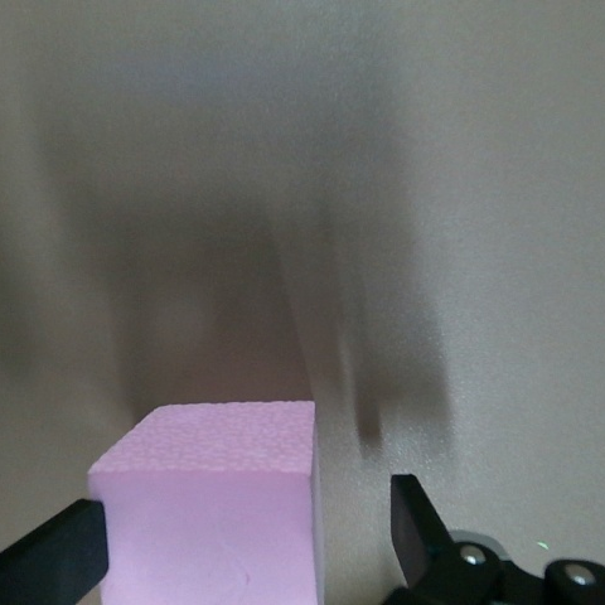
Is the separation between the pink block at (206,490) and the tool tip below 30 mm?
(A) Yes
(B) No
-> B
